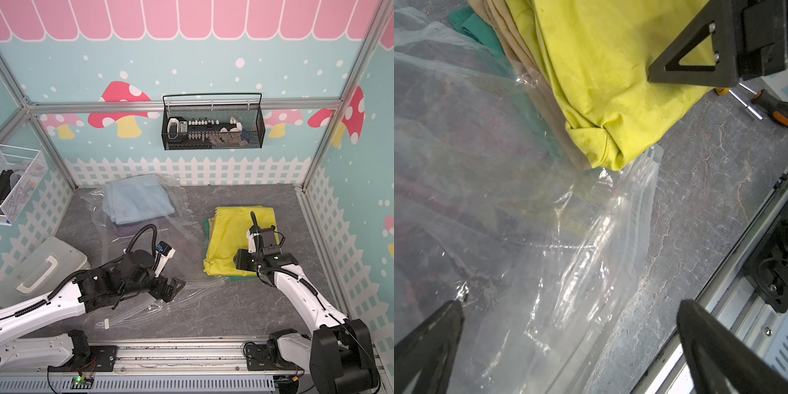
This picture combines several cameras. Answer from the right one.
whats the distance gripper tips -> the bag located at (555, 239)
(in cm) Roughly is fine. -> around 17 cm
